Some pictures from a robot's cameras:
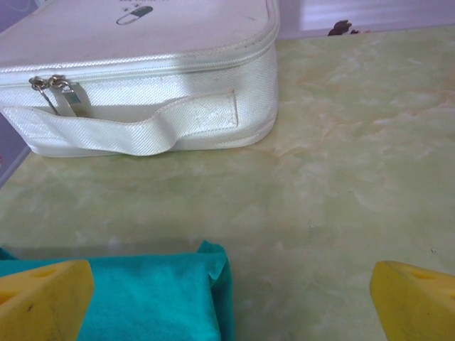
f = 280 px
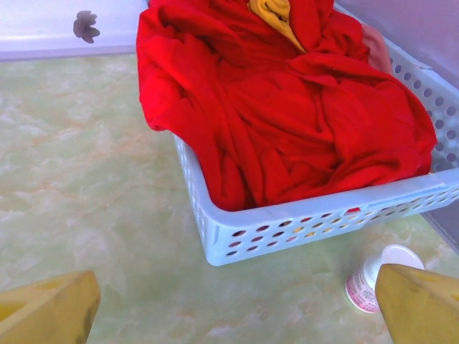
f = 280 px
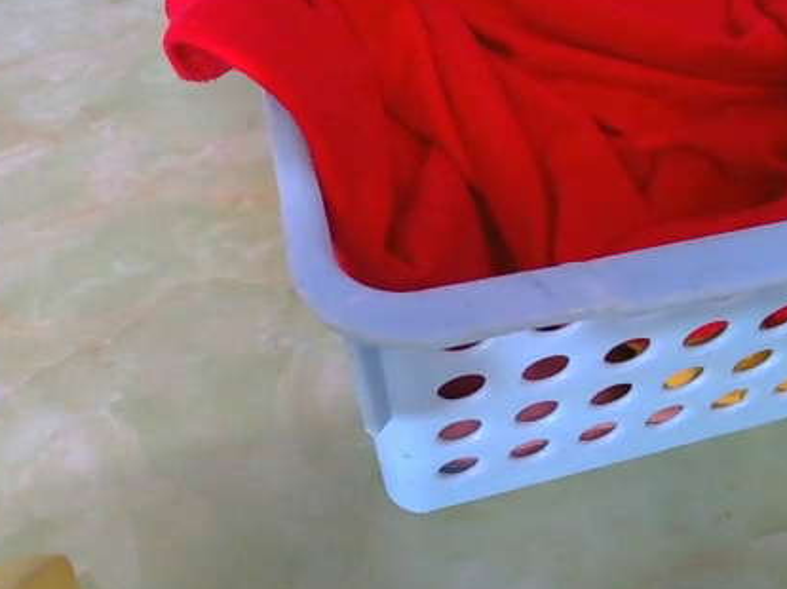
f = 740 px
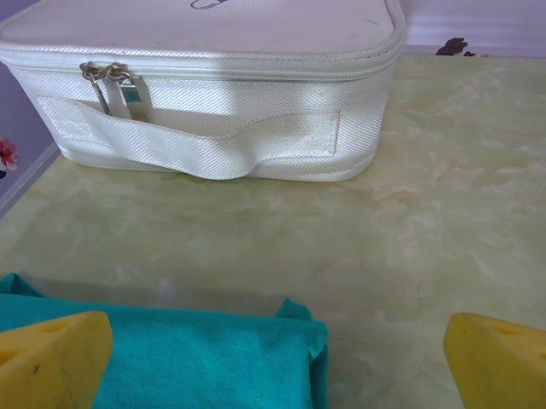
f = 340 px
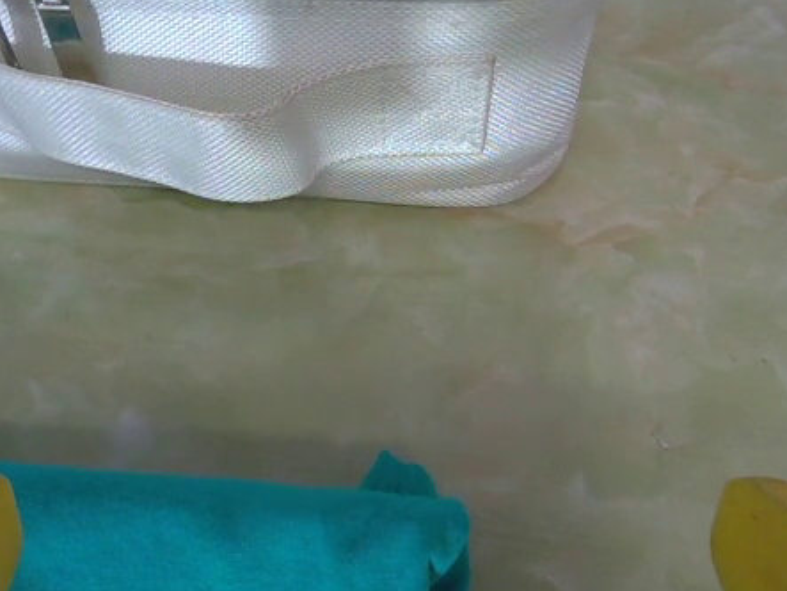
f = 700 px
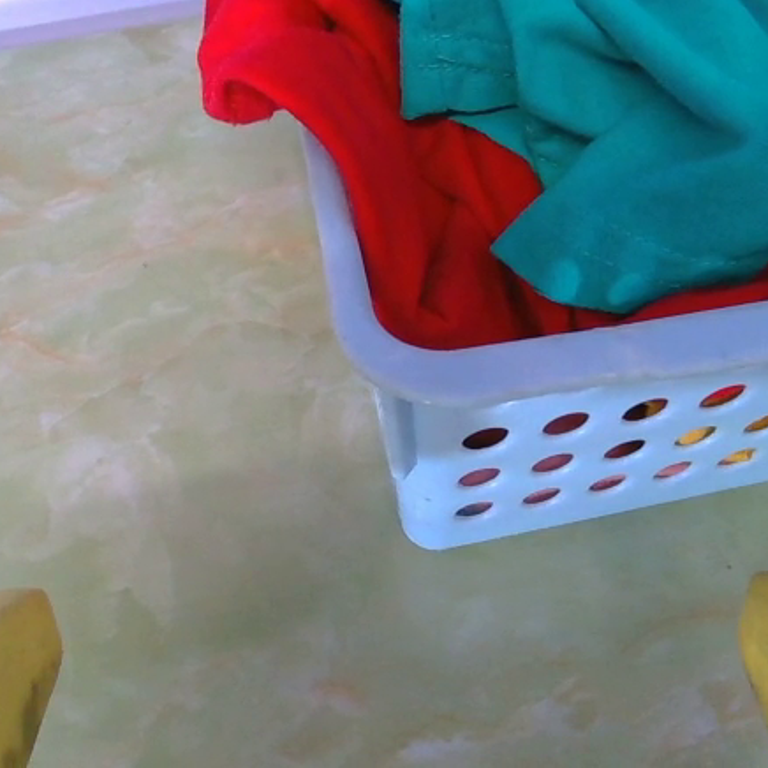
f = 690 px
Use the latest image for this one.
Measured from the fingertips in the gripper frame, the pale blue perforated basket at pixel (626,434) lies 4 centimetres right, 0 centimetres up and 4 centimetres forward.
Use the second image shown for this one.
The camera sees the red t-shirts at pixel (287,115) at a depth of 20 centimetres.
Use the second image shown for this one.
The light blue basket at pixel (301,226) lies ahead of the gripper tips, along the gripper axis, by 8 centimetres.
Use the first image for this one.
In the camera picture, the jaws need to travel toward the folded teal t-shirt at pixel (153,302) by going down.
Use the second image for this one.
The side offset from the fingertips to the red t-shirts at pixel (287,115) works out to 4 centimetres right.
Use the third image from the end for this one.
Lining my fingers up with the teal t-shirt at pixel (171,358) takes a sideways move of 4 centimetres left.
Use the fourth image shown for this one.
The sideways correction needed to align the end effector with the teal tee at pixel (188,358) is 3 centimetres left.
